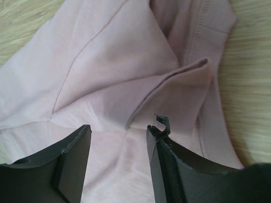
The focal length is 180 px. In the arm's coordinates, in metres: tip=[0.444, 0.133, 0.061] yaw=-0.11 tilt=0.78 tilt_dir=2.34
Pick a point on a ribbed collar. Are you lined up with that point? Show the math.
Ribbed collar: pixel (205, 47)
Where the gripper would land, going straight down: (125, 124)
Offset right in the picture ≈ 0.046 m
Offset up in the picture ≈ 0.063 m
Picture right, in the arm's axes = (cos(yaw), sin(yaw)) = (cos(-0.11), sin(-0.11)) = (0.994, -0.110)
Picture up, in the arm's axes = (-sin(yaw), cos(yaw)) = (0.110, 0.994)
Move = offset right × picture right + offset up × picture up = 0.046 × (0.994, -0.110) + 0.063 × (0.110, 0.994) = (0.053, 0.058) m
New position = tip + move = (0.444, 0.133) + (0.053, 0.058) = (0.497, 0.191) m
Length of the move = √(0.053² + 0.058²) = 0.079 m
Lined up (within 0.02 m)? 0.079 ≥ 0.02, so no
